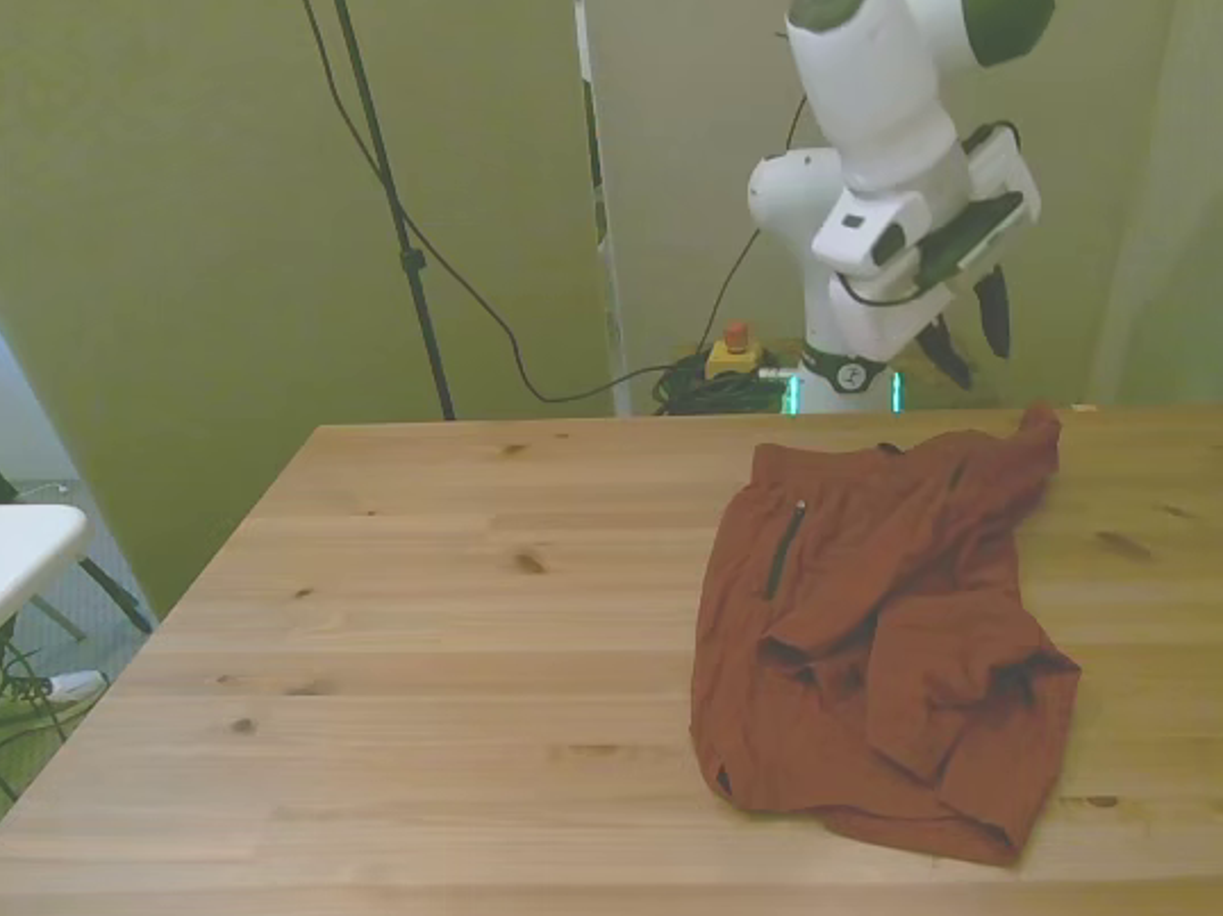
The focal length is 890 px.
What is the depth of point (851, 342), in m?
0.696
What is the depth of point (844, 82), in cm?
58.4
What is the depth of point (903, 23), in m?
0.573
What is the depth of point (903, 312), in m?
0.691
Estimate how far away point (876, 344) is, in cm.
68.9
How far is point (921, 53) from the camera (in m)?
0.588
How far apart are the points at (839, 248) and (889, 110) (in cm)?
9.9
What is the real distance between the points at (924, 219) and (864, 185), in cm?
4.9
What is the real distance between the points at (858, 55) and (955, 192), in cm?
12.4
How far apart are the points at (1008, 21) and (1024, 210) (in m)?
0.147
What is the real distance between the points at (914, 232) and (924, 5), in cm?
15.4
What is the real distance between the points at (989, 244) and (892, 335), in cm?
11.0
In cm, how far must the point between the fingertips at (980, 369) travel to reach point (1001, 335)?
3.5
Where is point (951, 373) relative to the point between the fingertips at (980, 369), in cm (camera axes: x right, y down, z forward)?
-3.1, 0.6, -1.9
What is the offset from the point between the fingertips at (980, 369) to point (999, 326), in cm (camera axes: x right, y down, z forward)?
0.8, -3.3, -2.5
